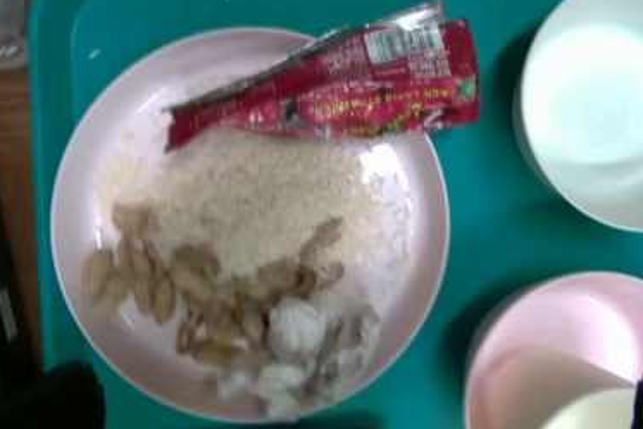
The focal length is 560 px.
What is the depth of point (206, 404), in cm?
26.6
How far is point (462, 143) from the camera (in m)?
0.293
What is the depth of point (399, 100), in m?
0.244
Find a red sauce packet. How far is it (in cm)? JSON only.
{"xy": [381, 80], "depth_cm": 24.0}
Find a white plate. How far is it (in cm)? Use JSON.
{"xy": [114, 149], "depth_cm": 27.0}
